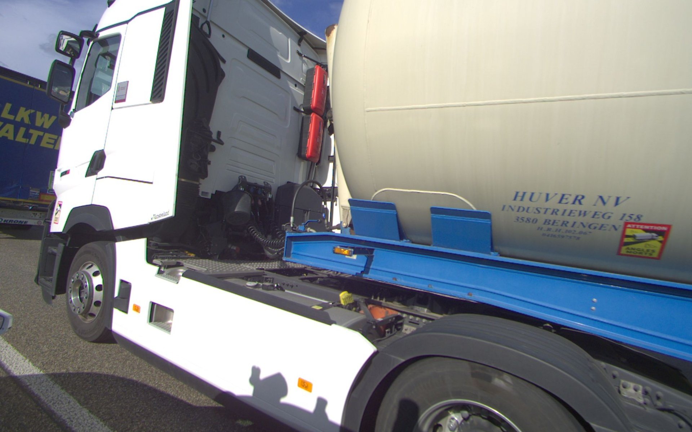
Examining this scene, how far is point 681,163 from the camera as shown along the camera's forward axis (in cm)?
143

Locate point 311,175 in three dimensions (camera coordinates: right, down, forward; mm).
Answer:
(-511, -685, 5009)

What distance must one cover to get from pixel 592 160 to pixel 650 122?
23cm

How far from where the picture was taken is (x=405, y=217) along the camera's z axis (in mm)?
2278

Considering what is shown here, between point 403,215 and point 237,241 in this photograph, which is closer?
point 403,215

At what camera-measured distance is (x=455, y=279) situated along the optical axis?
87.8 inches

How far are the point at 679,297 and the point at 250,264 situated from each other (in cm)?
331

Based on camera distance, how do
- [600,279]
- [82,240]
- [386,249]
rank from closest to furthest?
1. [600,279]
2. [386,249]
3. [82,240]

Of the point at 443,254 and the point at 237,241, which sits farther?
the point at 237,241

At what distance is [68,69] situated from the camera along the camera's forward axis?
3.77 metres

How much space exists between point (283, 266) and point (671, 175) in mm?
3107

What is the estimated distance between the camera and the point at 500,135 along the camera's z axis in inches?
67.6

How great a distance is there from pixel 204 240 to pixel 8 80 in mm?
8917

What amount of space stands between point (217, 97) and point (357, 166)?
6.46ft

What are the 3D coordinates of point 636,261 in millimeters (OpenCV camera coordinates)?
(1453, 173, 1790)

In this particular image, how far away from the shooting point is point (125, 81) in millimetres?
3474

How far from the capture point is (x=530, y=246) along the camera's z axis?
6.65 feet

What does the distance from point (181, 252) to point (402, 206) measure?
2244mm

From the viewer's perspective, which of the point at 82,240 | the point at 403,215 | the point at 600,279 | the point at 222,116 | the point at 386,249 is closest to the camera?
the point at 600,279

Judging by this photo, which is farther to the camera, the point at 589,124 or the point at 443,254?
the point at 443,254

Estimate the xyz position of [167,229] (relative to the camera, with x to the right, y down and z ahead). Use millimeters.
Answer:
(-1618, 31, 3196)

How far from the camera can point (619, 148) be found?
151 cm

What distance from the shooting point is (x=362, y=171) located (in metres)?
2.24
